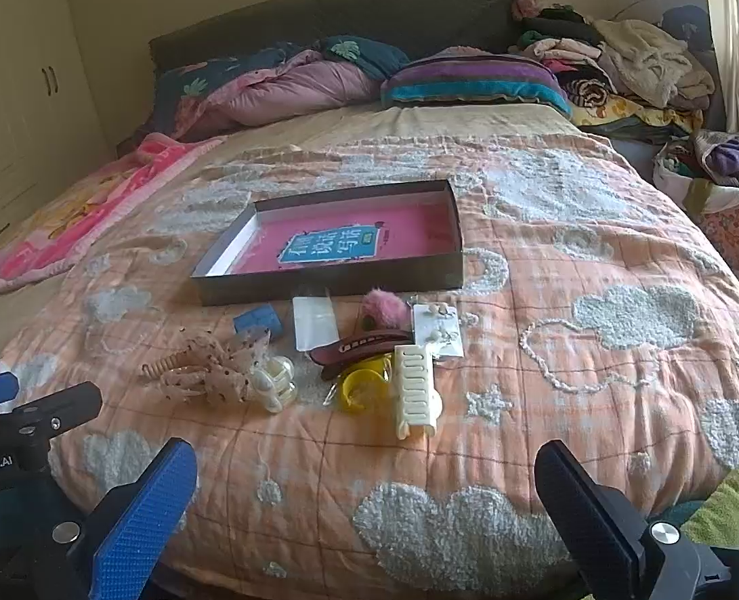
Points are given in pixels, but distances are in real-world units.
**What's the spatial distance between the spot at pixel <64, 92> and the spot at pixel <652, 444>?**
131.1 inches

**I need to know which of the spot at pixel <546, 98> and the spot at pixel <66, 273> is farther from the camera.**
The spot at pixel <546, 98>

**Is the spot at pixel <652, 444> or is the spot at pixel <64, 92> the farther one from the camera?**
The spot at pixel <64, 92>

